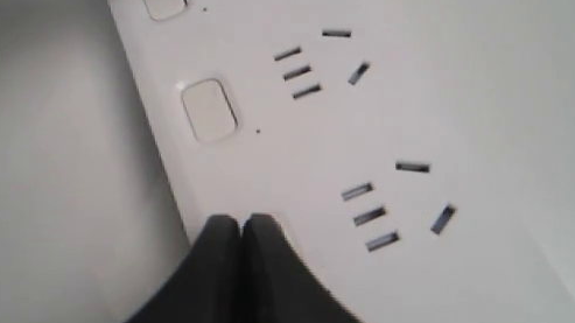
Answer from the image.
Input: How far apart are the fingertips and the power strip at (289, 107)? No need to be exact. Tell me briefly.
Output: The Euclidean distance from the gripper fingertips to the power strip at (289, 107) is 4 cm.
